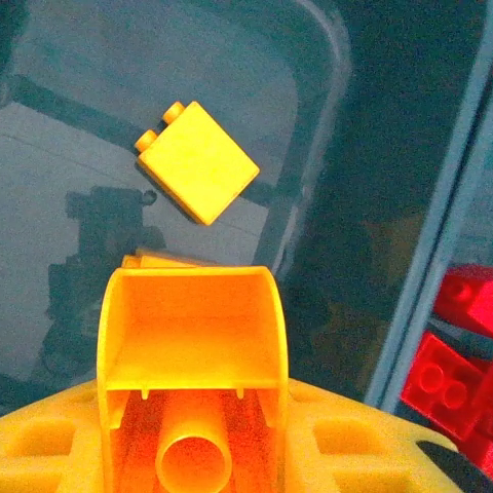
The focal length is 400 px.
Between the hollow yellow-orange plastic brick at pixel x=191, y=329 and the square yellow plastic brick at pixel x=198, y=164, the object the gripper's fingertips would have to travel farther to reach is the square yellow plastic brick.
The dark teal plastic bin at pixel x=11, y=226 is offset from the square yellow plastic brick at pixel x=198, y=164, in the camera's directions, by 0.076 metres left, 0.024 metres down and 0.005 metres forward.
